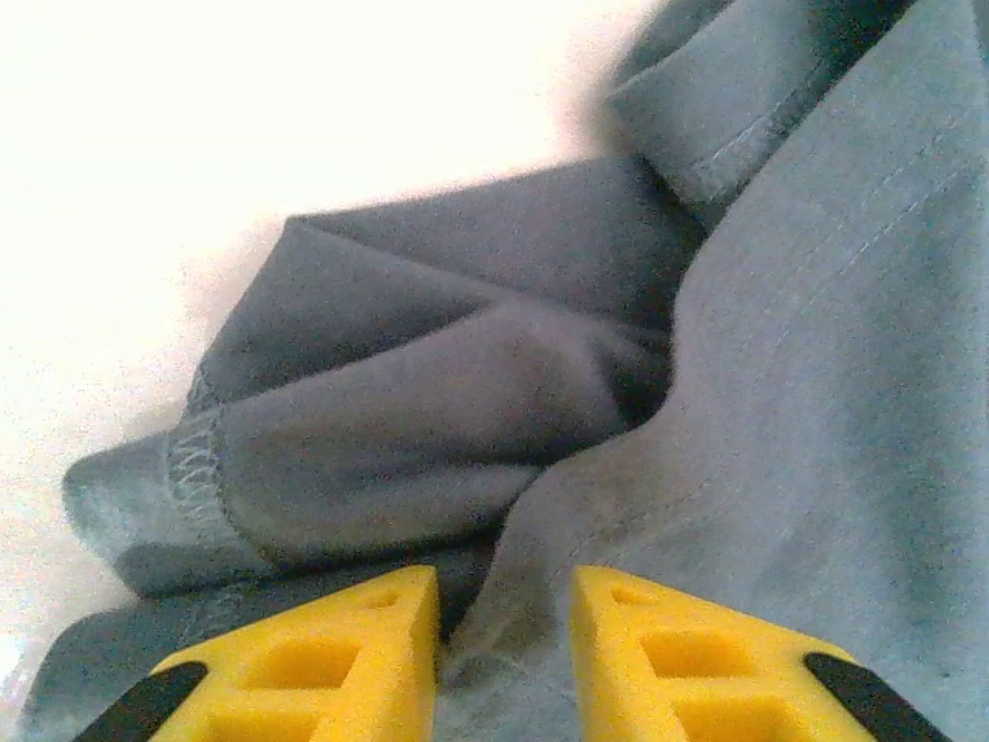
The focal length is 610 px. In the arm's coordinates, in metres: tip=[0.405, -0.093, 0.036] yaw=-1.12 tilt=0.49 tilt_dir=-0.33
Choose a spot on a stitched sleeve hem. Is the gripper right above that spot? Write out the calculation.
Stitched sleeve hem: pixel (201, 479)
Where the gripper would land: (505, 596)
Error right in the picture ~ -0.042 m
Error up in the picture ~ 0.021 m
Picture right, in the arm's axes = (cos(yaw), sin(yaw)) = (cos(-1.12), sin(-1.12)) = (0.436, -0.900)
Picture up, in the arm's axes = (-sin(yaw), cos(yaw)) = (0.900, 0.436)
Move = error right * picture right + error up * picture up = -0.042 * (0.436, -0.900) + 0.021 * (0.900, 0.436) = (0.001, 0.047) m
Goal = tip + move = (0.405, -0.093) + (0.001, 0.047) = (0.406, -0.046) m
Length of the move = sqrt(0.001**2 + 0.047**2) = 0.047 m
Lined up (within 0.02 m)? 0.047 >= 0.02, so no
